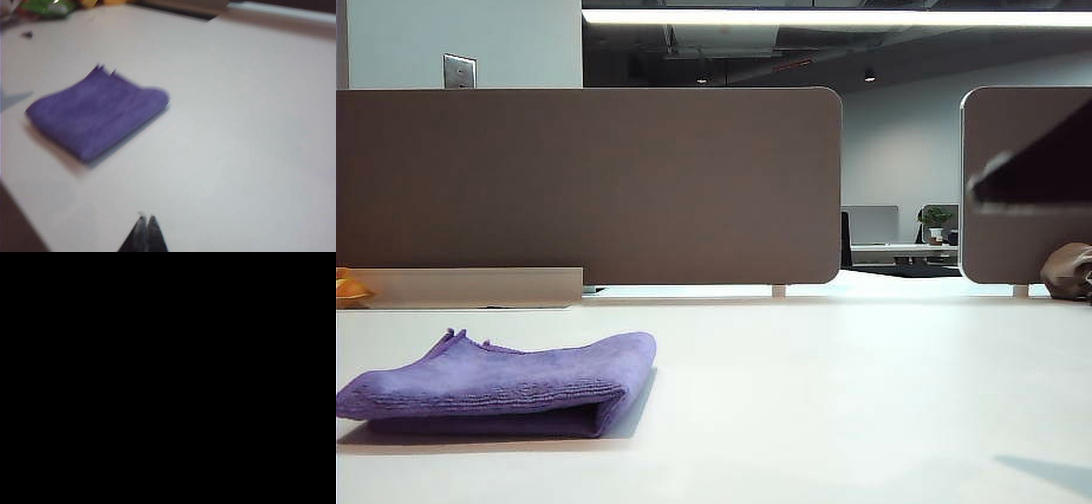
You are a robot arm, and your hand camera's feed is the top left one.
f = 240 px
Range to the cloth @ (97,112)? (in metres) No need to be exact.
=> 0.34 m.
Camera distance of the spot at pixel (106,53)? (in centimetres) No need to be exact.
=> 52 cm.
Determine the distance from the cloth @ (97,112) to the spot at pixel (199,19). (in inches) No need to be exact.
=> 17 in.
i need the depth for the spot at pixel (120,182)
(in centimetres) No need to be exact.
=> 26 cm.
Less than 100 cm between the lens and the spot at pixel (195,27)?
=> Yes.
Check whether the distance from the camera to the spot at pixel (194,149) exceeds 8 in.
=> Yes.
